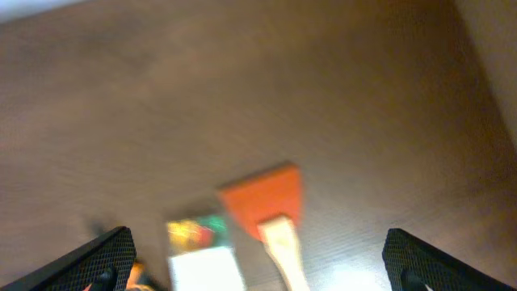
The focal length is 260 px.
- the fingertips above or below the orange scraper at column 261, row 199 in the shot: below
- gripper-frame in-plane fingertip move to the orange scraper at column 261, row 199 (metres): right 0.005 / down 0.126
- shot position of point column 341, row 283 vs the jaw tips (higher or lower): lower
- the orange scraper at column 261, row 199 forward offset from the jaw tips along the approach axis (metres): 0.197
